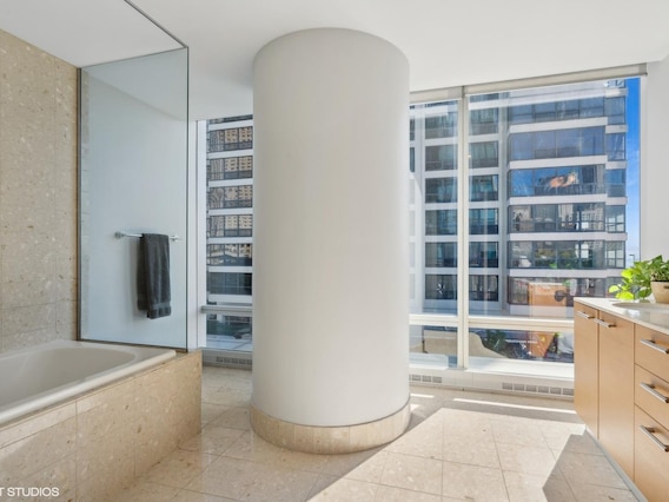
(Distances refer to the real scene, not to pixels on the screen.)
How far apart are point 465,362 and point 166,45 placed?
10.5ft

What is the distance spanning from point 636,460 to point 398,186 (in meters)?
1.73

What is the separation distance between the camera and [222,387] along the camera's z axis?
3090 millimetres

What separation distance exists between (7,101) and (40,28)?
0.48 m

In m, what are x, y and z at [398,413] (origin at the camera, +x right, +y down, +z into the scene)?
(0.40, 1.00, 2.25)

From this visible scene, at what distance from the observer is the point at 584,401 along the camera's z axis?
214 centimetres

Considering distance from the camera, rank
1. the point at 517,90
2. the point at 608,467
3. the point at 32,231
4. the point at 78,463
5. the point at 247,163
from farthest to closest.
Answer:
the point at 247,163
the point at 517,90
the point at 32,231
the point at 608,467
the point at 78,463

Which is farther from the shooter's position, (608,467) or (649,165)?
(649,165)

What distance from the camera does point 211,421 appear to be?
2482mm

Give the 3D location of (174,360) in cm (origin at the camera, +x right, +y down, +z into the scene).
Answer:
(-94, 64, 216)

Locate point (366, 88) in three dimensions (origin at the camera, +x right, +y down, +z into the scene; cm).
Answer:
(19, -93, 210)

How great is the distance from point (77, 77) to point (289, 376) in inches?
101

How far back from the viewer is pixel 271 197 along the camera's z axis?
2.18 m

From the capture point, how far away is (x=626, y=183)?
269 cm

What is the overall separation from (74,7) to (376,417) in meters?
2.89

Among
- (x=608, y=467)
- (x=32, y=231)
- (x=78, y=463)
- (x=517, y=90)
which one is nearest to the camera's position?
(x=78, y=463)

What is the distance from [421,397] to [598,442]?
115cm

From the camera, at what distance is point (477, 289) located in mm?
3024

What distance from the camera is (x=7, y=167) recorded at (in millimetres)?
2204

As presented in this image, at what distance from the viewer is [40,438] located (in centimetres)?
145

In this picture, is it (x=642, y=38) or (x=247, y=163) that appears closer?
(x=642, y=38)

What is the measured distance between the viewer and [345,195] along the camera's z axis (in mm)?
2073

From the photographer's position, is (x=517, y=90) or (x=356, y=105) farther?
(x=517, y=90)
